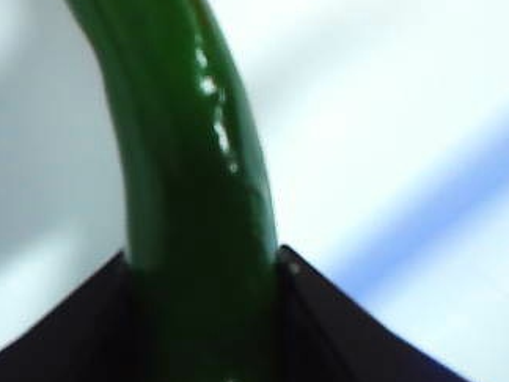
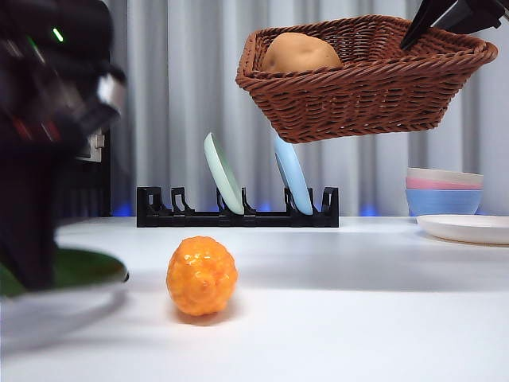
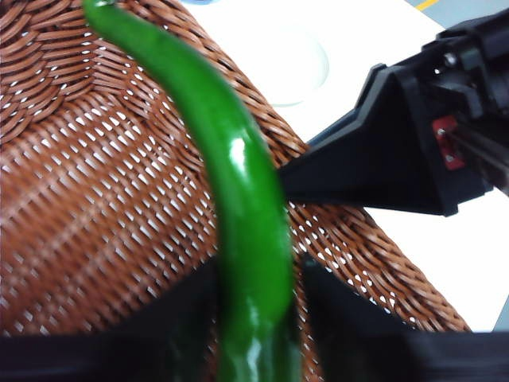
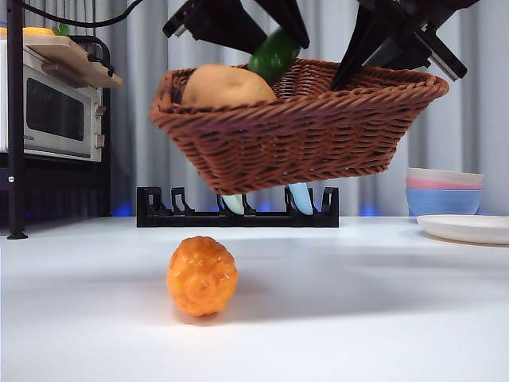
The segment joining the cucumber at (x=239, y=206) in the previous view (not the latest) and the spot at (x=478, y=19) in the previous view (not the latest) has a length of 107 mm.
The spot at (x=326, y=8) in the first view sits 170 mm from the camera.
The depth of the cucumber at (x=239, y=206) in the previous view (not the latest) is 105 mm.
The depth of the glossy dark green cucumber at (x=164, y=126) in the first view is 102 mm.
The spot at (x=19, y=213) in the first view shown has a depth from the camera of 157 mm.
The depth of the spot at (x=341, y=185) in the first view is 191 mm.
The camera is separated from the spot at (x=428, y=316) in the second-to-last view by 195 mm.
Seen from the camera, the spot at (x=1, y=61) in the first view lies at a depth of 145 mm.
